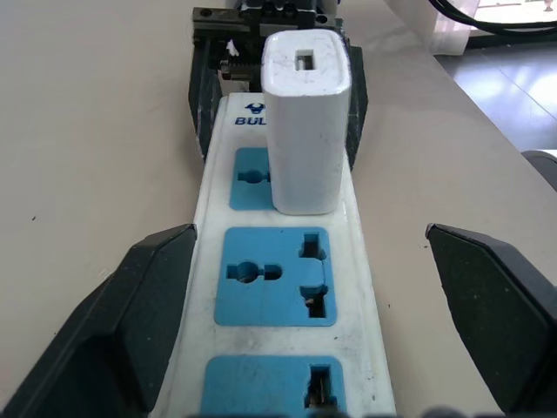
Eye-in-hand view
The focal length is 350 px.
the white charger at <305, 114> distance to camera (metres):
0.09
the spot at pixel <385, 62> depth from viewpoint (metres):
0.26
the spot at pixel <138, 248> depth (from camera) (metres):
0.08
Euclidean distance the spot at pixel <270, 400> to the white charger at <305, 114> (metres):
0.07
